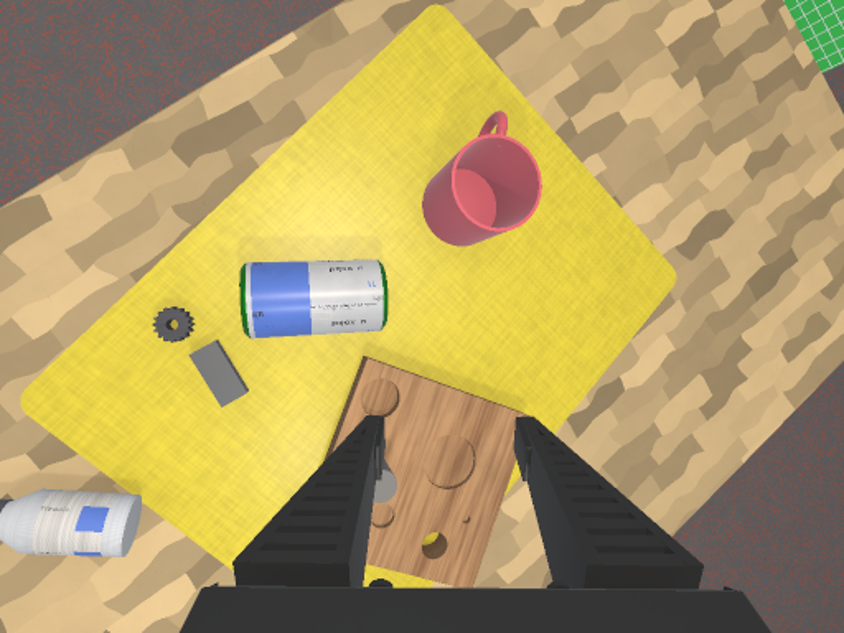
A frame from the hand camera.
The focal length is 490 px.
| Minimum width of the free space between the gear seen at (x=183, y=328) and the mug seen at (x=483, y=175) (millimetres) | 238 mm |
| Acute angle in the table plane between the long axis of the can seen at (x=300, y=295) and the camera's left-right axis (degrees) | 3 degrees |
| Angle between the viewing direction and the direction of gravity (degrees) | 14 degrees |
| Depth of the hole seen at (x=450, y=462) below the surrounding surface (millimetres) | 6 mm |
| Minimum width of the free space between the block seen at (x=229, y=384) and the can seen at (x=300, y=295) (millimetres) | 28 mm |
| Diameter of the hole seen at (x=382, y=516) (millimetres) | 23 mm |
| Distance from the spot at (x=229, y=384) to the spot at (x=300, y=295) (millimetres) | 110 mm |
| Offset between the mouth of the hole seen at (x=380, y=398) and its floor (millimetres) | 13 mm |
